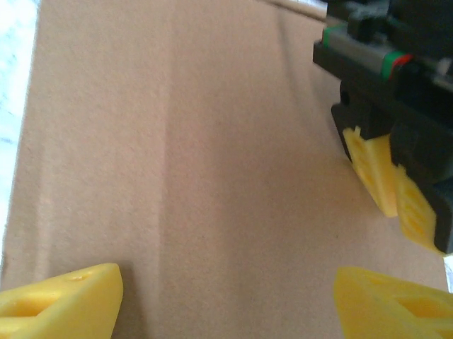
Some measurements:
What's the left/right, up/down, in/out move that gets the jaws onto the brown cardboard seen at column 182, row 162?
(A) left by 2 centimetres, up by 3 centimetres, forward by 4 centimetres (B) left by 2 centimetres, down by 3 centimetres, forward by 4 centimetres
(A)

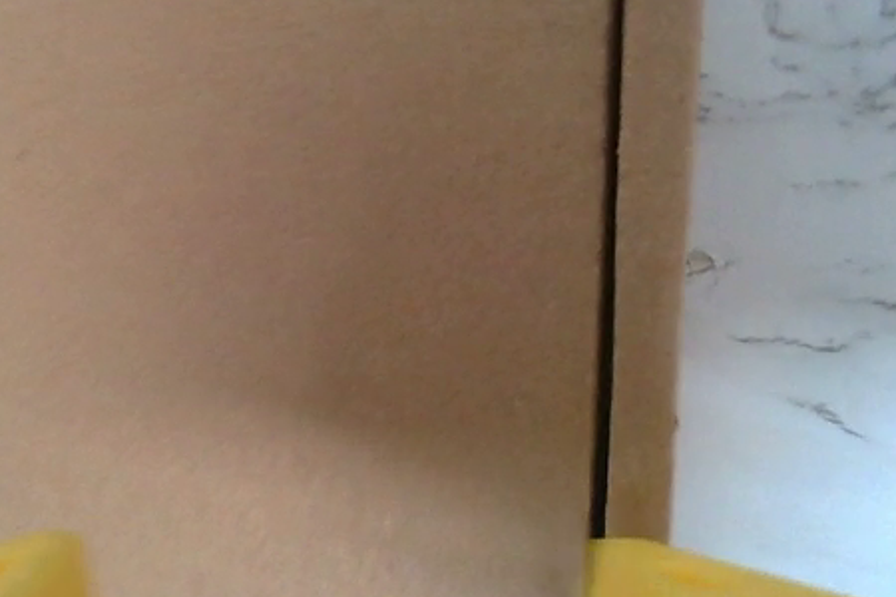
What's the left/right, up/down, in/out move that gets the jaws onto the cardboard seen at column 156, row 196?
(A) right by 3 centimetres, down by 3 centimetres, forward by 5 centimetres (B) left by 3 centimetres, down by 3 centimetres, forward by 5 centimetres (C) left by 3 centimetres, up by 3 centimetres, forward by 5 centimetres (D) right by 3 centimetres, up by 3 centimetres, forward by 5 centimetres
(C)

